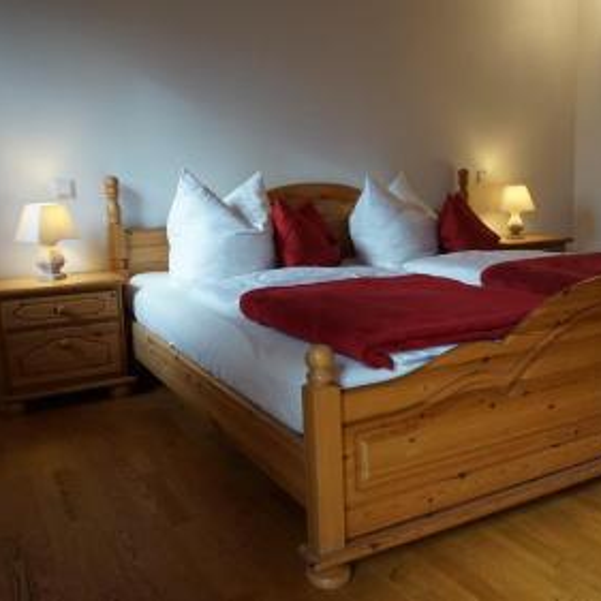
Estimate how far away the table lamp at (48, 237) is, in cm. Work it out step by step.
Opposite edges: (50, 201), (50, 280)
True size ~ 37.7 cm
Size in pixels = 280 - 201 = 79 px
Focal length ~ 730 px
Distance = focal length * true size / size in pixels = 730 * 37.7 / 79 = 348.4 cm
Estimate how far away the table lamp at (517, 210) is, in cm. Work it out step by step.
Opposite edges: (511, 184), (522, 236)
True size ~ 37.1 cm
Size in pixels = sqrt((522 - 511)**2 + (236 - 184)**2) = 53 px
Distance = focal length * true size / size in pixels = 730 * 37.1 / 53 = 511.0 cm
